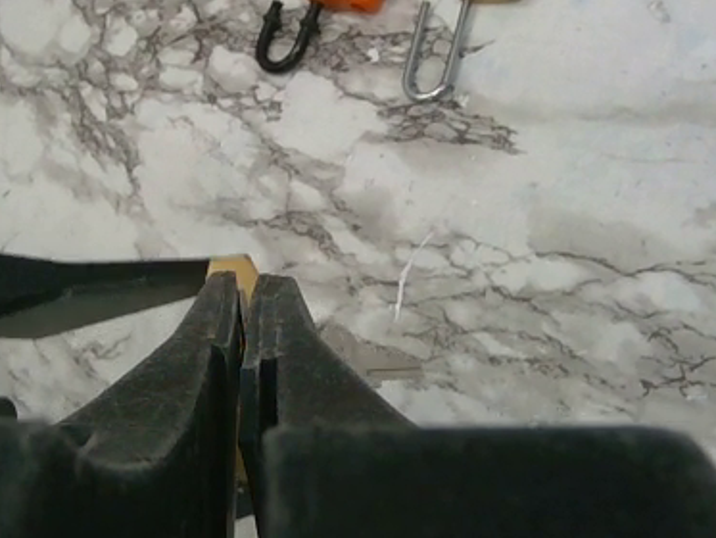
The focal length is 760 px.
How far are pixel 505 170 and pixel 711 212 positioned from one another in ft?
0.26

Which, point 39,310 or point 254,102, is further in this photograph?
point 254,102

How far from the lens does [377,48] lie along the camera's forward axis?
14.54 inches

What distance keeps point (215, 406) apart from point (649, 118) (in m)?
0.27

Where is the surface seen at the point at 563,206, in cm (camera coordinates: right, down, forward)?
(8.2, -2.6, 31.3)

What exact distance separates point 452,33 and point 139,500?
340 millimetres

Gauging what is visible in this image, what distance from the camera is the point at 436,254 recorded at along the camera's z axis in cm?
32.7

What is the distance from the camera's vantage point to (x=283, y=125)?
37.8 centimetres

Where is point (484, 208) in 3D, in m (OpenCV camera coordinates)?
(0.053, -0.026, 0.325)

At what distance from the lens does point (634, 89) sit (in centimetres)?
31.5

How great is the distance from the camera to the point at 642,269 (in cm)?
29.5

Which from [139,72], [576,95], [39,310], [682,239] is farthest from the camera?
[139,72]

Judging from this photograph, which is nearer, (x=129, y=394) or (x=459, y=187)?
(x=129, y=394)

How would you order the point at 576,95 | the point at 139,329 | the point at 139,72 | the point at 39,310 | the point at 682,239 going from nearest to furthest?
the point at 39,310 → the point at 682,239 → the point at 576,95 → the point at 139,329 → the point at 139,72

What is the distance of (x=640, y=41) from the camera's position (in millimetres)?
320

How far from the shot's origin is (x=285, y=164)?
37.0 cm

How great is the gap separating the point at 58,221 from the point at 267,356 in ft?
1.17

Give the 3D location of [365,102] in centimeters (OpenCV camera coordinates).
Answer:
(0.4, -8.0, 36.3)

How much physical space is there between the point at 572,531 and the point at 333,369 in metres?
0.06

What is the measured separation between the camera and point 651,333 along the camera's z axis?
0.944ft

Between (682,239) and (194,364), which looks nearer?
(194,364)

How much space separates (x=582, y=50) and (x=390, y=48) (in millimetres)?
90

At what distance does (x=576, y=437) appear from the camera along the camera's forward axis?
0.04 m
